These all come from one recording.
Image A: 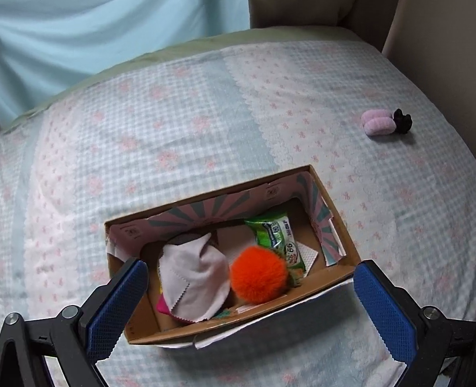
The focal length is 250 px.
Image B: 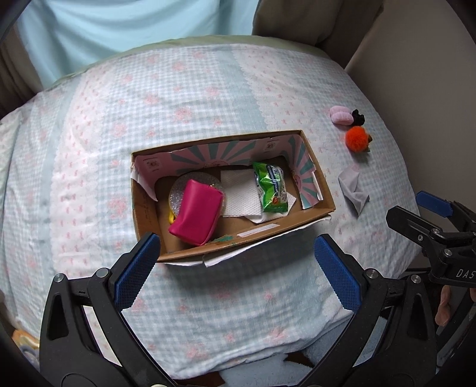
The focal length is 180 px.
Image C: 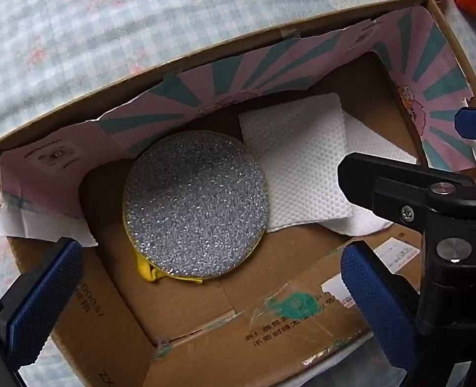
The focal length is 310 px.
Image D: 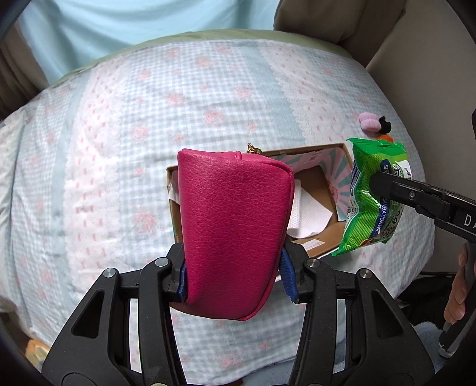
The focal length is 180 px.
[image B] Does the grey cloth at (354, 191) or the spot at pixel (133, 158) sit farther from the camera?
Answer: the grey cloth at (354, 191)
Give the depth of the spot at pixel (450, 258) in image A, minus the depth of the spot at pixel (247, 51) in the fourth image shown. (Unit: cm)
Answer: -13.4 cm
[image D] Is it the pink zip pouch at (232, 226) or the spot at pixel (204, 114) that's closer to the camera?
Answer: the pink zip pouch at (232, 226)
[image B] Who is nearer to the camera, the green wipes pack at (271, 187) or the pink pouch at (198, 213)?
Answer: the pink pouch
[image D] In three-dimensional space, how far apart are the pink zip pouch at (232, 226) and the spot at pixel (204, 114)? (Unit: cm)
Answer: 36.3 cm
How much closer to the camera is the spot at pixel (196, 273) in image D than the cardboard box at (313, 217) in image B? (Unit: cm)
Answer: 20.0 cm
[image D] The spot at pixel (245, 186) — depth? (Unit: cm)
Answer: 8.2 cm
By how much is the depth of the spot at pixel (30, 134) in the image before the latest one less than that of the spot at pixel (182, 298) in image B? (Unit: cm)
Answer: 15.2 cm
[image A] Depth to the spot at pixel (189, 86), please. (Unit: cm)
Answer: 56.0 cm
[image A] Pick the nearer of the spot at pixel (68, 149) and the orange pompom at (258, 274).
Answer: the orange pompom at (258, 274)
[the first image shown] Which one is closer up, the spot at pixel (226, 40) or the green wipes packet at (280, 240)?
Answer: the green wipes packet at (280, 240)
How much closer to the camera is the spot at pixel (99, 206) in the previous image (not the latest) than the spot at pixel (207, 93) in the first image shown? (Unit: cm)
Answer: 33.5 cm
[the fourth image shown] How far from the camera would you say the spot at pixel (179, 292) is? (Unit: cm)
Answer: 6.4 cm
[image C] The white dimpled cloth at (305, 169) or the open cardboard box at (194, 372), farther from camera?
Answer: the white dimpled cloth
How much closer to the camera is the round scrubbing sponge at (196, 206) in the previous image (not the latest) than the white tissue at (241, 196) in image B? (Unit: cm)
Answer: 14.7 cm
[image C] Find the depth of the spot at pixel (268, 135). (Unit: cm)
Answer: 23.5 cm
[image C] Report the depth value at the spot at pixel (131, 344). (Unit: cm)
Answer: 18.5 cm
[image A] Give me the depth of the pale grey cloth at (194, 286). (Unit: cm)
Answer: 31.2 cm
